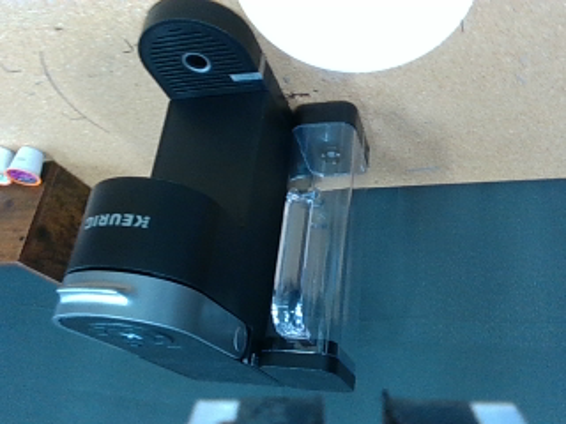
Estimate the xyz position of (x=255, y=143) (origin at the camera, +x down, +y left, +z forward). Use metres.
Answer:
(-0.069, 0.037, 0.549)

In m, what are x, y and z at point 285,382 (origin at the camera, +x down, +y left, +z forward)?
(0.179, 0.006, 0.569)

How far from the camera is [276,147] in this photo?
594 millimetres

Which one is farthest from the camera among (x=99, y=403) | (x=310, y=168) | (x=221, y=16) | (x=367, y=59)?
(x=99, y=403)

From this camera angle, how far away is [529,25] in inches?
19.52

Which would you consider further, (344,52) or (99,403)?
(99,403)

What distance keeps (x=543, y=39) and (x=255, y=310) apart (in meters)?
0.371

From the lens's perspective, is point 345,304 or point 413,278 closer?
point 345,304

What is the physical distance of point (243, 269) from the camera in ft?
1.632

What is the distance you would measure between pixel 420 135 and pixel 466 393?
1.032 feet

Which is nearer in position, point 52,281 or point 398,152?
point 398,152

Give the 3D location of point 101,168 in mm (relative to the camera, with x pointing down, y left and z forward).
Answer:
(-67, 297, 851)

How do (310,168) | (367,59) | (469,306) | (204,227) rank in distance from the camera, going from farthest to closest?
1. (469,306)
2. (310,168)
3. (204,227)
4. (367,59)

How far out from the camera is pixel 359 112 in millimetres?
641

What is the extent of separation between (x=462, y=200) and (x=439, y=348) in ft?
0.681

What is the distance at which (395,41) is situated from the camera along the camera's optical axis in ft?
0.597

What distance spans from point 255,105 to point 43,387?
57.4 cm

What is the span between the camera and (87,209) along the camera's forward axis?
446mm

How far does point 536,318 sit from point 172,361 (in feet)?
1.425

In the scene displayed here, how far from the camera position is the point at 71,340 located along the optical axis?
2.807 ft

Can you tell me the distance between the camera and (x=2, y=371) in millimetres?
863

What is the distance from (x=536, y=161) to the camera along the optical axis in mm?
689

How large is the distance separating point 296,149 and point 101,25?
0.243 meters
